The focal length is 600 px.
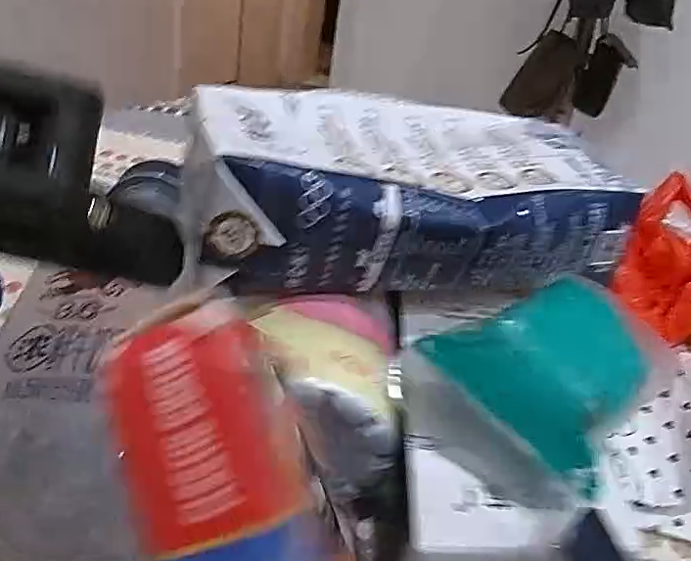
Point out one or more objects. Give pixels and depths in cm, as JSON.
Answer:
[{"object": "white box", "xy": [477, 534], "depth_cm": 11.4}]

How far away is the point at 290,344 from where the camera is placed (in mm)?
135

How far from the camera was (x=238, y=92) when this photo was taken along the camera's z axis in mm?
165

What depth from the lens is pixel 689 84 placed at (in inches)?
56.90

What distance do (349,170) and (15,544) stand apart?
0.404 feet

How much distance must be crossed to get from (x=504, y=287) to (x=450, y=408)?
0.048 meters

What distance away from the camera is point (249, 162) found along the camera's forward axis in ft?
0.430

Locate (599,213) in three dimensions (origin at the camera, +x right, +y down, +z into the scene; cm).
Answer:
(7.5, -2.2, 16.9)

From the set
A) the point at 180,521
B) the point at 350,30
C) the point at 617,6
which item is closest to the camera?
the point at 180,521

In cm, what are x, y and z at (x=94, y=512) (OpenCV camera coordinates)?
(-6.1, 5.2, 12.5)

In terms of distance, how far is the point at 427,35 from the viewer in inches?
65.77

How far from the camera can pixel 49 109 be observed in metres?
0.080

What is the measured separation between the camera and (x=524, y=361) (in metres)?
0.124

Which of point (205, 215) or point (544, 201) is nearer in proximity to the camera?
point (205, 215)

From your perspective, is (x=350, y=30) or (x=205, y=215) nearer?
(x=205, y=215)

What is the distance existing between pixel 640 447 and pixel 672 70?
1.649 m

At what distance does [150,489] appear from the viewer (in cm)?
7.9

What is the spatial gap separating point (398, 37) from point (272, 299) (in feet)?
5.676
